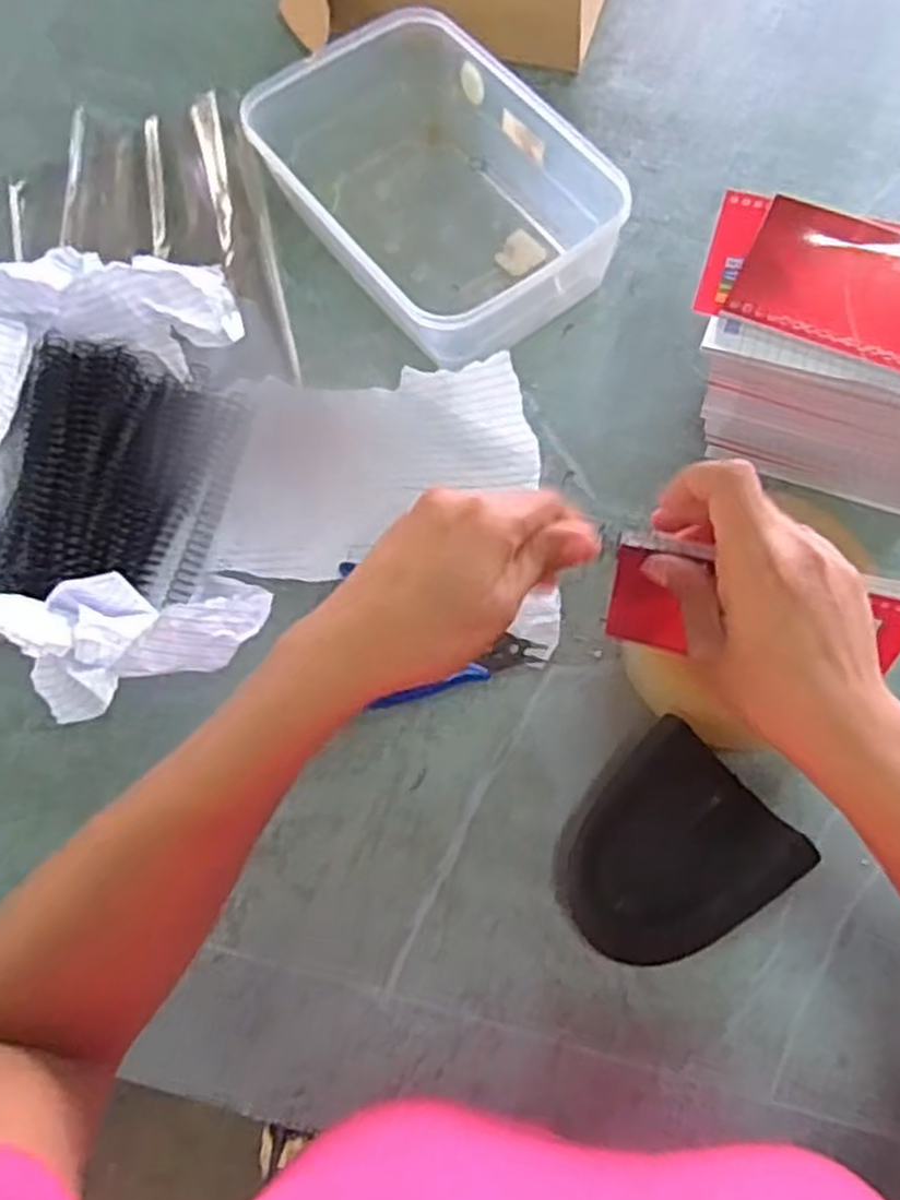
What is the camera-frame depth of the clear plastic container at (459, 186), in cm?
56.5
